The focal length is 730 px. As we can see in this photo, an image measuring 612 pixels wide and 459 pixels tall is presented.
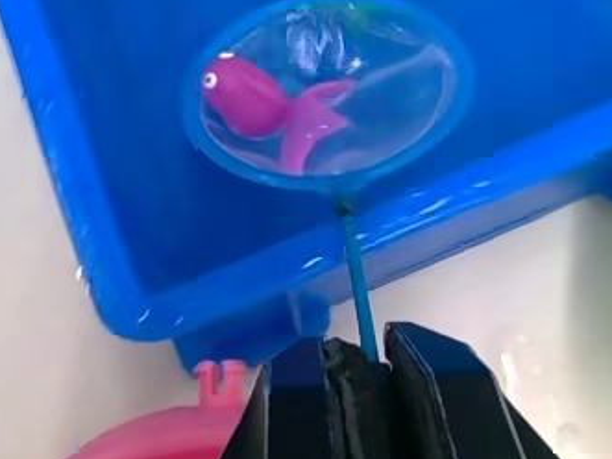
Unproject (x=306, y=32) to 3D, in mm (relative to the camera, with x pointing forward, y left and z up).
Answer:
(195, 0, 51)

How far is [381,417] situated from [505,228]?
0.170 metres

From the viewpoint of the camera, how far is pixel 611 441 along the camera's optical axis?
8.22 inches

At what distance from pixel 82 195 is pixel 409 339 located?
11.3 centimetres

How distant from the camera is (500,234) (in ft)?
0.757

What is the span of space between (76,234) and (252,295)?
0.043 metres

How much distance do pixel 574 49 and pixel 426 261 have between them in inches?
3.52

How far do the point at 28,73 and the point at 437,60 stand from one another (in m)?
0.100

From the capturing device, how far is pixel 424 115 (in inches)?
6.76

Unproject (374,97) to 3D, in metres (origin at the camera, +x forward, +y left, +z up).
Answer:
(0.183, -0.017, 0.032)

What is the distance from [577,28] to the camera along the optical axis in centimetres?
24.8

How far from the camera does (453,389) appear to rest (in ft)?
0.226

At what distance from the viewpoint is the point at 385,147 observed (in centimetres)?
17.0

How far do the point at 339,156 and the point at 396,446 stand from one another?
109 millimetres

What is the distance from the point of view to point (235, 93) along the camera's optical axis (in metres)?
0.181

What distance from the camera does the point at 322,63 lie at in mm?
192

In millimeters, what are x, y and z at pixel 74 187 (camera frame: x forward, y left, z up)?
(172, 54, 10)

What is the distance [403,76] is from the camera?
183mm
